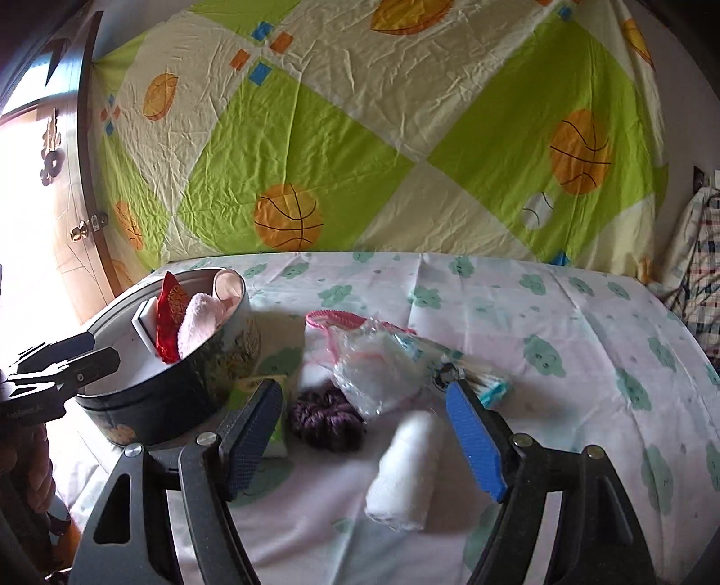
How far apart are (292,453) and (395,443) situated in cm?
7.9

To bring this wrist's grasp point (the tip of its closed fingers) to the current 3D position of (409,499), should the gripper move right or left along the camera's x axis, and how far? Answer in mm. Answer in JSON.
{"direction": "right", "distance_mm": 24}

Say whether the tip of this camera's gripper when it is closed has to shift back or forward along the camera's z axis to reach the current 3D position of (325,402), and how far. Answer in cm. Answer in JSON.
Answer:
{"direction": "forward", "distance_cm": 6.5}

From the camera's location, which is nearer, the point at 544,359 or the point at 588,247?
the point at 544,359

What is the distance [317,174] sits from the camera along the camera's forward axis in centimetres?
43.0

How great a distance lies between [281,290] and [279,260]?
133 millimetres

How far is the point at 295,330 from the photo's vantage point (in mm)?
324

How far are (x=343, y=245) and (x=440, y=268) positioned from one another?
0.639 ft

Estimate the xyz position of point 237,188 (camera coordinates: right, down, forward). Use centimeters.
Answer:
(-24.7, -23.9, 46.8)

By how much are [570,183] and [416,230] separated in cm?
30.5

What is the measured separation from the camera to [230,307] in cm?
28.9

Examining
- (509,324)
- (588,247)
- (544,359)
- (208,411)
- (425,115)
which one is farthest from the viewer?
(588,247)

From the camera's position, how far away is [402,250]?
510 mm

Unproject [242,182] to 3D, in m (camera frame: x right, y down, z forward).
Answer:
(-0.233, -0.246, 0.457)

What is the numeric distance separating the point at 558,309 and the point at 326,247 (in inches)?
16.60

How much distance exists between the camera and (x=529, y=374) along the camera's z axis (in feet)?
0.729

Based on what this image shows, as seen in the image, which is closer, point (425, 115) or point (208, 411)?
point (208, 411)

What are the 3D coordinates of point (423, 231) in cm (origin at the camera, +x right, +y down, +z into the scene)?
(10.8, -14.0, 47.7)

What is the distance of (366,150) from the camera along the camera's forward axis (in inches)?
15.49

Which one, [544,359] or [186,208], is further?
[186,208]

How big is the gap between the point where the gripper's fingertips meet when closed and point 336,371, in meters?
0.056

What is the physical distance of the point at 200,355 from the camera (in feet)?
0.635

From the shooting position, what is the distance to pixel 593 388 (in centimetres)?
18.8

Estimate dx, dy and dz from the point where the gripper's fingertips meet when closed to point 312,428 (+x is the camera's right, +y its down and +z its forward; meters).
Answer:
(-0.035, 0.042, 0.042)

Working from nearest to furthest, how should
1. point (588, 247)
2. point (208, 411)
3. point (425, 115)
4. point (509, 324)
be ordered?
point (208, 411) < point (509, 324) < point (425, 115) < point (588, 247)

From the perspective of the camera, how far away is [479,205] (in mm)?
423

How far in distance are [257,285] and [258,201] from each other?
0.567ft
